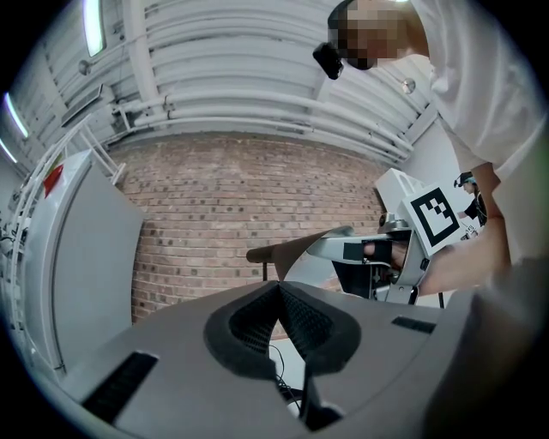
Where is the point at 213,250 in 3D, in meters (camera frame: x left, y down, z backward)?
(0.375, 0.211, -0.724)

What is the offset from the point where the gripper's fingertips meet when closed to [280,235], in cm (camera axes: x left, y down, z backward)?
(-3.1, 7.5, -73.8)

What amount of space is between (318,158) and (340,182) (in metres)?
0.356

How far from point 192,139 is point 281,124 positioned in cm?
95.6

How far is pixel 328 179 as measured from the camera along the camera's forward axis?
1172 mm

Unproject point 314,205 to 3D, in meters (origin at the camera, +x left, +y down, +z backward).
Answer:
(-0.315, -0.087, -1.006)

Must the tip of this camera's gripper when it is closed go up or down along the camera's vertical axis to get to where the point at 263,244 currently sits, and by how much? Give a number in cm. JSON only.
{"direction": "down", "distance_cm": 12.8}

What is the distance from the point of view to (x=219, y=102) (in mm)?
976

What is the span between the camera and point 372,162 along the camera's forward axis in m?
1.585

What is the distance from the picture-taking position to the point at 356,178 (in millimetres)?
1291

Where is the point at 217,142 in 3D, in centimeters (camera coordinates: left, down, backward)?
(57.7, -73.6, -112.9)

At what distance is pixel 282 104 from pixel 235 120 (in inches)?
20.15

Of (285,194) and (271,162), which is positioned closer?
(285,194)

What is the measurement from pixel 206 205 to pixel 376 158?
2468mm

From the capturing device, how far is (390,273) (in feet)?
0.408

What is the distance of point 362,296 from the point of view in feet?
0.501

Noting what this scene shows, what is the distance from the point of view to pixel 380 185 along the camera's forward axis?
1159 mm

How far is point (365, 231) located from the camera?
1002mm

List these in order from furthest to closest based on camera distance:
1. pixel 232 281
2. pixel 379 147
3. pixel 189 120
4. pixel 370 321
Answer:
1. pixel 379 147
2. pixel 189 120
3. pixel 232 281
4. pixel 370 321

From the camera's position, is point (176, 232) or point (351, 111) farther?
point (351, 111)

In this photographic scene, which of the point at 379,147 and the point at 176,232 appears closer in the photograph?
the point at 176,232

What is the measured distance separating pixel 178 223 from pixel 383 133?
96.58 inches

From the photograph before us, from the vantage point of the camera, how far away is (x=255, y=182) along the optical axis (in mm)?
994

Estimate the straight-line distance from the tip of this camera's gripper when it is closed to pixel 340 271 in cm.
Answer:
10.8

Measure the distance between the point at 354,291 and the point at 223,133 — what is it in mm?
1616

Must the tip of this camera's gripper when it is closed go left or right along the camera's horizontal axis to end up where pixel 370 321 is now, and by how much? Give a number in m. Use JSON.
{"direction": "right", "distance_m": 0.036}

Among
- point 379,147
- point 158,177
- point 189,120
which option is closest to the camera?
point 158,177
